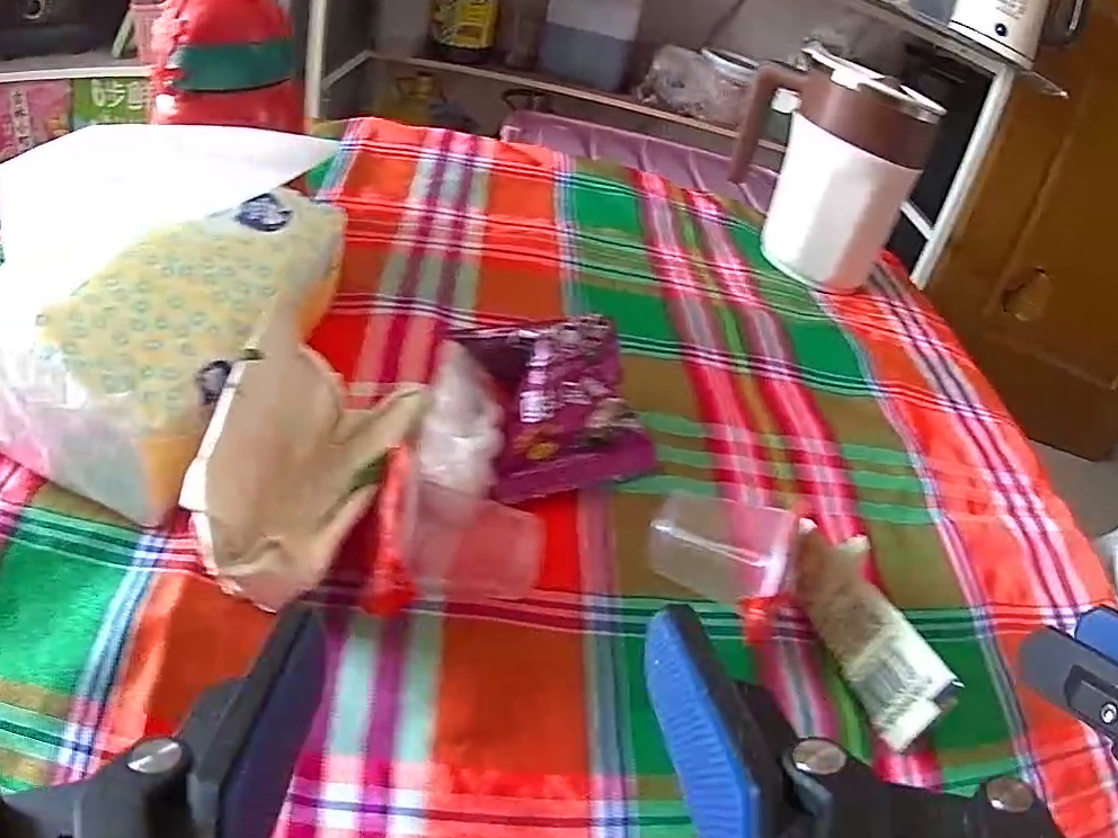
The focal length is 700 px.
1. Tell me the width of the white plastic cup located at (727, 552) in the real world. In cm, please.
2.9
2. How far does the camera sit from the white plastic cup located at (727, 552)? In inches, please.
7.1
